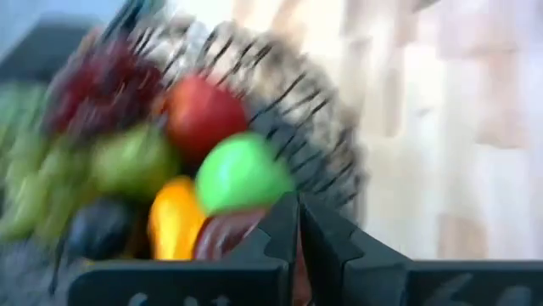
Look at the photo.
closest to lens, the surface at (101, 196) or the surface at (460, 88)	the surface at (101, 196)
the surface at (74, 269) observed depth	0.248 m
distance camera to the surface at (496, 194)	0.270 m
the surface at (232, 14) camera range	0.428 m
